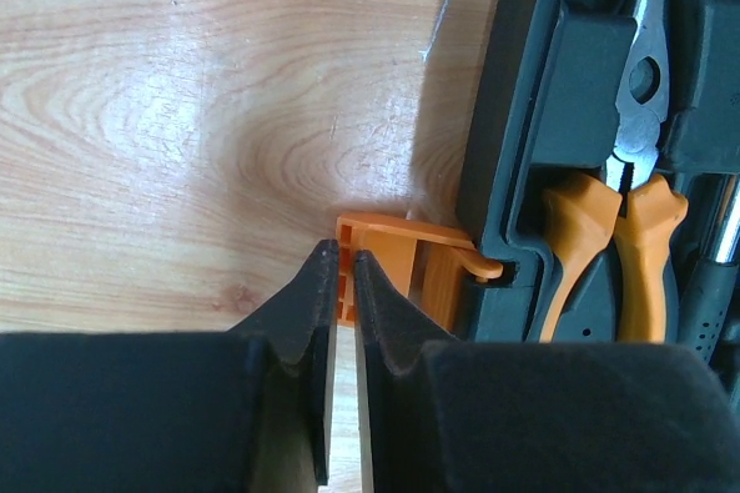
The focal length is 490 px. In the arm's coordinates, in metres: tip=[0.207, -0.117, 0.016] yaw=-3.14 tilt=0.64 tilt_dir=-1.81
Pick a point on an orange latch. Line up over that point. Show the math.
Orange latch: pixel (392, 237)
Where the gripper would land: (341, 248)
Offset right in the image ~ 0.014 m
Offset up in the image ~ 0.006 m
Image right, in the arm's axes = (cos(yaw), sin(yaw)) = (cos(-3.14), sin(-3.14)) = (-1.000, -0.002)
Image up, in the arm's axes = (-sin(yaw), cos(yaw)) = (0.002, -1.000)
Move = offset right * image right + offset up * image up = 0.014 * (-1.000, -0.002) + 0.006 * (0.002, -1.000) = (-0.014, -0.006) m
Target = tip + move = (0.207, -0.117) + (-0.014, -0.006) = (0.193, -0.123) m
Length of the move = sqrt((-0.014)**2 + (-0.006)**2) = 0.015 m
Already lined up (within 0.02 m)? 0.015 < 0.02, so yes
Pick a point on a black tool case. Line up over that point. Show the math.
Black tool case: pixel (544, 124)
Where the gripper would land: (341, 248)
Offset right in the image ~ 0.047 m
Offset up in the image ~ 0.043 m
Image right, in the arm's axes = (cos(yaw), sin(yaw)) = (cos(-3.14), sin(-3.14)) = (-1.000, -0.002)
Image up, in the arm's axes = (-sin(yaw), cos(yaw)) = (0.002, -1.000)
Move = offset right * image right + offset up * image up = 0.047 * (-1.000, -0.002) + 0.043 * (0.002, -1.000) = (-0.047, -0.043) m
Target = tip + move = (0.207, -0.117) + (-0.047, -0.043) = (0.160, -0.160) m
Length of the move = sqrt((-0.047)**2 + (-0.043)**2) = 0.064 m
Already lined up (within 0.02 m)? 0.064 >= 0.02, so no
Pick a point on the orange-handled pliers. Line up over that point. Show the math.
Orange-handled pliers: pixel (588, 212)
Where the gripper would land: (341, 248)
Offset right in the image ~ 0.066 m
Offset up in the image ~ 0.018 m
Image right, in the arm's axes = (cos(yaw), sin(yaw)) = (cos(-3.14), sin(-3.14)) = (-1.000, -0.002)
Image up, in the arm's axes = (-sin(yaw), cos(yaw)) = (0.002, -1.000)
Move = offset right * image right + offset up * image up = 0.066 * (-1.000, -0.002) + 0.018 * (0.002, -1.000) = (-0.066, -0.018) m
Target = tip + move = (0.207, -0.117) + (-0.066, -0.018) = (0.141, -0.135) m
Length of the move = sqrt((-0.066)**2 + (-0.018)**2) = 0.068 m
Already lined up (within 0.02 m)? 0.068 >= 0.02, so no
